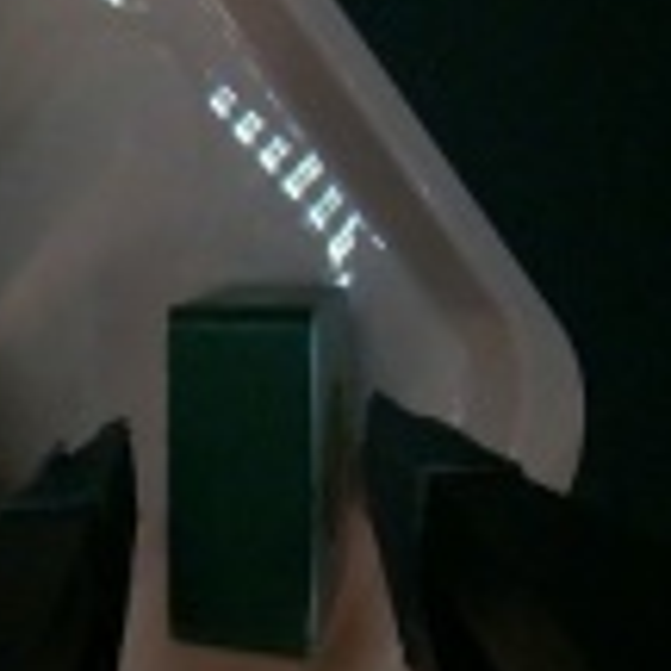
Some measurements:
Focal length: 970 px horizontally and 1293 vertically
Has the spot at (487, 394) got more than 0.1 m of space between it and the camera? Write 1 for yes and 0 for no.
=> 1
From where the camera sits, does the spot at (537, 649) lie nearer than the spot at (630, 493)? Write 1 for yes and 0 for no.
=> 1
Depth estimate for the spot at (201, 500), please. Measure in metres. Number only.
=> 0.136
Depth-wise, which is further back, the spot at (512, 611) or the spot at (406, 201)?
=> spot at (406, 201)
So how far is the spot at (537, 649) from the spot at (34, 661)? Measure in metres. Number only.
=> 0.046
